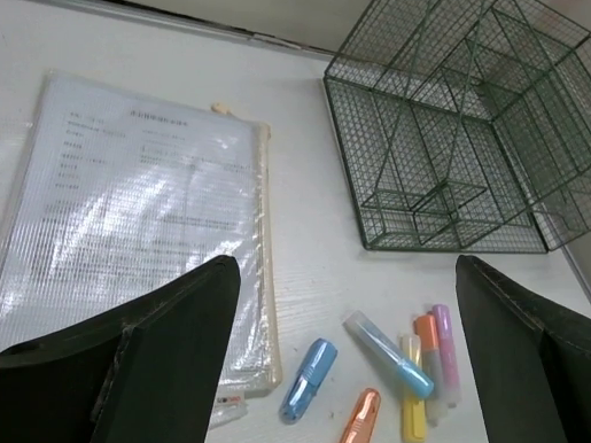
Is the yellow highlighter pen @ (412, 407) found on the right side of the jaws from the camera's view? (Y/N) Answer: Y
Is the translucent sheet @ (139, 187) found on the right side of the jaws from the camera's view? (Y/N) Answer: N
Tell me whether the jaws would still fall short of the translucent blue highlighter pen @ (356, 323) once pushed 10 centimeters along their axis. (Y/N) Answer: Y
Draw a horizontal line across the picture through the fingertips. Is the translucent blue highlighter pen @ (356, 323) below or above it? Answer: below
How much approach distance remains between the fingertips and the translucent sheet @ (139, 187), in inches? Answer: around 8.9 inches
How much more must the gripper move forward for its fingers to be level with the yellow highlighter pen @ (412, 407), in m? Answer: around 0.058 meters
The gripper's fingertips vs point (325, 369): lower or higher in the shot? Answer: higher
